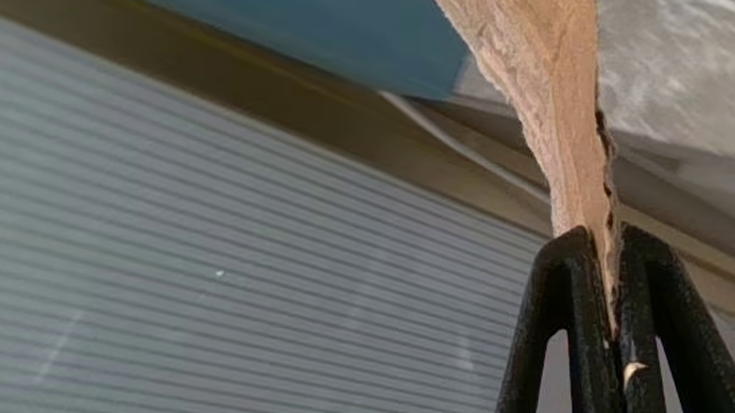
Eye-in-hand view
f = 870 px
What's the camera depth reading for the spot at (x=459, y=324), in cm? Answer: Maybe 88.0 cm.
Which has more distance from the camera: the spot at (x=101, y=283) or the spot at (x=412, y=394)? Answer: the spot at (x=412, y=394)
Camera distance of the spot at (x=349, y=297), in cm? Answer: Its depth is about 81.3 cm.
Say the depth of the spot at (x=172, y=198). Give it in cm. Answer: That's 71.6 cm.
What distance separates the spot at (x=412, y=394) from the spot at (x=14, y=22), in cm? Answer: Looks like 47.4 cm.
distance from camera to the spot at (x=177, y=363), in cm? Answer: Estimated at 75.8 cm.
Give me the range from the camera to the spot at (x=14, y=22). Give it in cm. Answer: Close to 63.3 cm.
